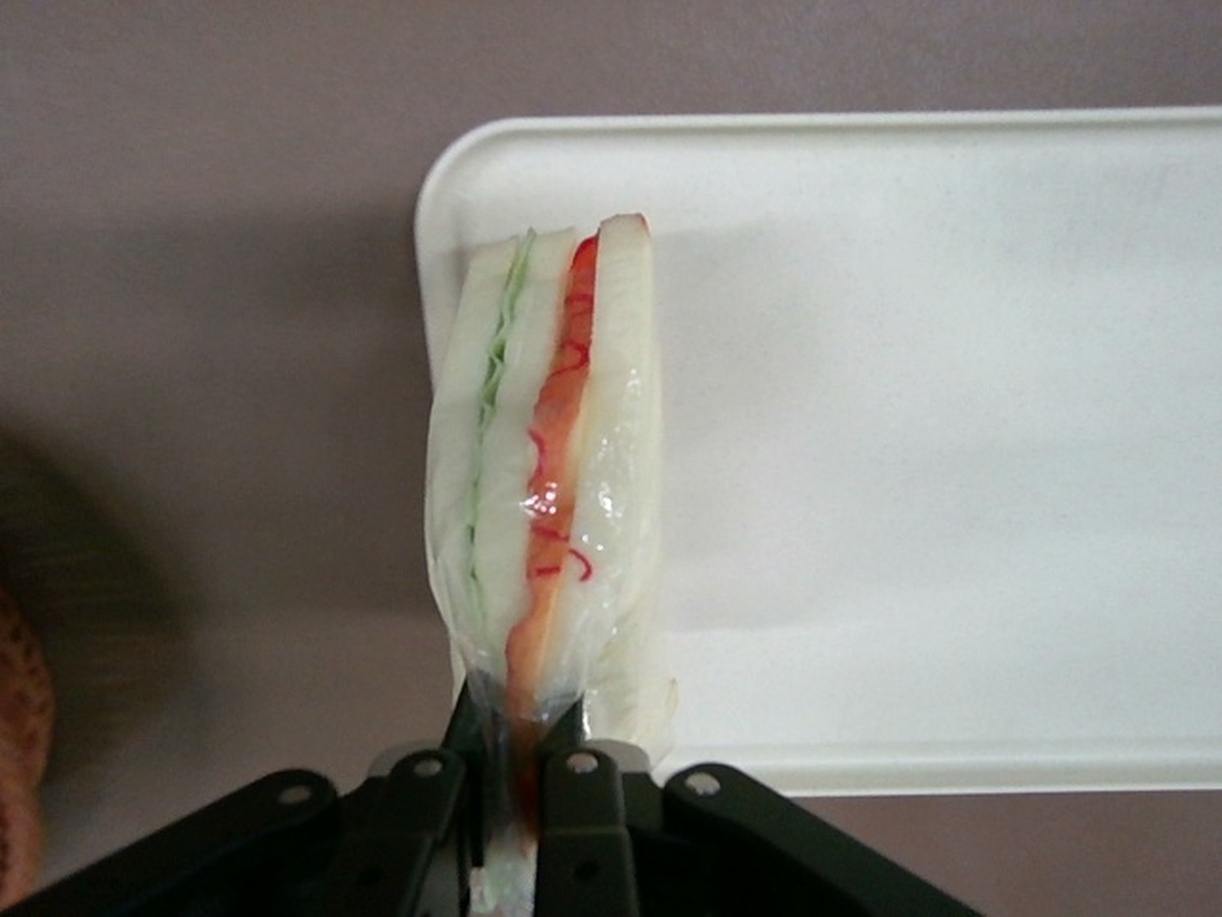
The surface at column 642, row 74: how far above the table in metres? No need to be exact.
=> 0.00
